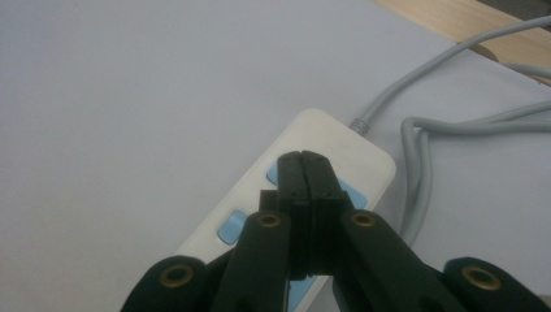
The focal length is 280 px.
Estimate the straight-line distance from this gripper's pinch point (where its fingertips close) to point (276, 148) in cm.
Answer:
6.5

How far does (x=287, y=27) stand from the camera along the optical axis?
25.6 cm

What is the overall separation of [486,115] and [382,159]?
0.120 metres

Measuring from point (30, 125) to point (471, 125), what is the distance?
327 mm

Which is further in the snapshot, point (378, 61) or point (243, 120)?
point (378, 61)

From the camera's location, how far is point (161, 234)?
182mm

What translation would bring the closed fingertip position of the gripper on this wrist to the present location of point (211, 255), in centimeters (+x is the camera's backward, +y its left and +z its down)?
(-3.7, 4.3, 4.6)

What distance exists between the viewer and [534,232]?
187 mm

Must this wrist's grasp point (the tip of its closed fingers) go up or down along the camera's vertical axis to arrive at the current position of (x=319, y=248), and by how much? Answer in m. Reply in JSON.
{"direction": "down", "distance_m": 0.020}

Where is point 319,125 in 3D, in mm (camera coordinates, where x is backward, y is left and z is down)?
(-184, -29, -20)

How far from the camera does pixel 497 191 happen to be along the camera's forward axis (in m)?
0.198

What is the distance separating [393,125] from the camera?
0.218m

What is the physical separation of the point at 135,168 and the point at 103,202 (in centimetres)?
3.0

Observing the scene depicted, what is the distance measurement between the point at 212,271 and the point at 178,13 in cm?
26.3

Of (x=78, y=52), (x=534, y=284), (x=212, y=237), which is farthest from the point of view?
(x=78, y=52)

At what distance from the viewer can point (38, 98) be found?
0.719 ft

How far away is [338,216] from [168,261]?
0.142 feet

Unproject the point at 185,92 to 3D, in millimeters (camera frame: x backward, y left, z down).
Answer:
(-225, 72, -50)

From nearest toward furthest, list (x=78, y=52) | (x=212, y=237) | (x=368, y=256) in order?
(x=368, y=256)
(x=212, y=237)
(x=78, y=52)

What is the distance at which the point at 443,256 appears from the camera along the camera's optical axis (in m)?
0.180

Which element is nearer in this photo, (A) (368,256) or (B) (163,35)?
(A) (368,256)

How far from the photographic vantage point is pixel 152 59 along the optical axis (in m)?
0.238

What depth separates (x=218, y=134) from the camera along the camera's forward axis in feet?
0.694

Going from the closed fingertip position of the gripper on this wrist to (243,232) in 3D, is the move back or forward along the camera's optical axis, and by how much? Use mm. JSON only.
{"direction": "back", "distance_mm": 45}

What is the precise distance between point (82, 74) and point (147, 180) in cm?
11.3

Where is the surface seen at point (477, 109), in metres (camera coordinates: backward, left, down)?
(-0.227, -0.164, -0.037)
